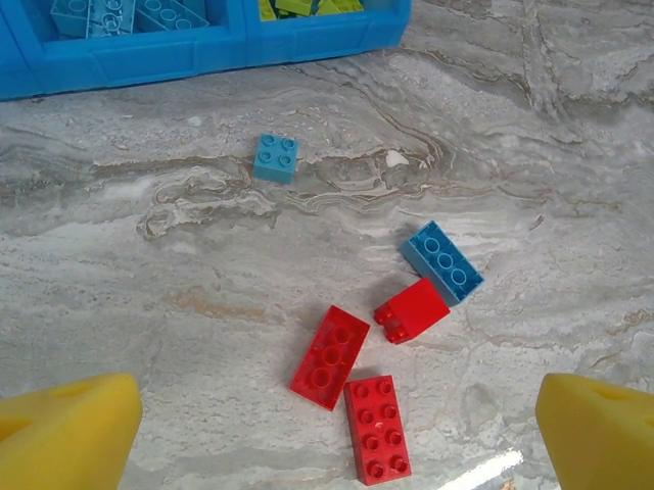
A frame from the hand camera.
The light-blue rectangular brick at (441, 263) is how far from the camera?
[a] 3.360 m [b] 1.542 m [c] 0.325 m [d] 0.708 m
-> c
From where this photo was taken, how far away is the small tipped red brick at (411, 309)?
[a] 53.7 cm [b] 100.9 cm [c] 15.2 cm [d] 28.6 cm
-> d
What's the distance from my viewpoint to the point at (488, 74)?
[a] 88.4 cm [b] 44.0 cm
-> b
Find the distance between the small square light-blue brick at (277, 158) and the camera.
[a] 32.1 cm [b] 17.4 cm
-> a
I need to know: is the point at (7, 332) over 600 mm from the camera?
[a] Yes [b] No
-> b
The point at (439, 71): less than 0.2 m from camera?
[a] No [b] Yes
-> a
